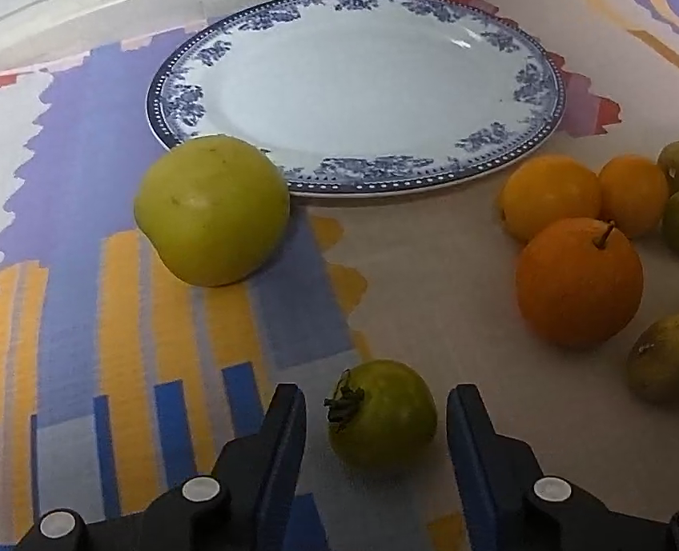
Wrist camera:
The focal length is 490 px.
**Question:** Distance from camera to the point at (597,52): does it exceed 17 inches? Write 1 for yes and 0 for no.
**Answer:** 0

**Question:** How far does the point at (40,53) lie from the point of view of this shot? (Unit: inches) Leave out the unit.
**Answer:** 10.9

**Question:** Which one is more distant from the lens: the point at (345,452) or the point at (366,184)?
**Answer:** point at (366,184)

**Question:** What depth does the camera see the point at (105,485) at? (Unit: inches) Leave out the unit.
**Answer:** 4.9

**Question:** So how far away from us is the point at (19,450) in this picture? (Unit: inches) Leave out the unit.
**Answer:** 5.2

